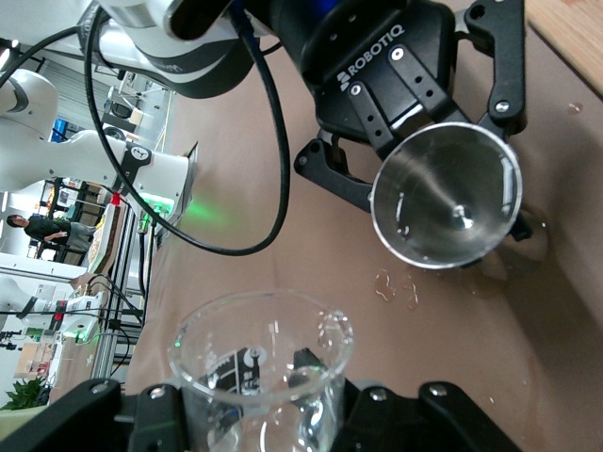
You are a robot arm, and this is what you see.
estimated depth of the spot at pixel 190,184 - 85.4 cm
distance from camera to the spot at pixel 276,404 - 10.0 cm
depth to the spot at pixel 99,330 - 139.5 cm
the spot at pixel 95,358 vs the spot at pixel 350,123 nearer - The spot at pixel 350,123
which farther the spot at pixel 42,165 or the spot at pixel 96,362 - The spot at pixel 96,362
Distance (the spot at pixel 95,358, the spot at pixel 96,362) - 1.4 cm
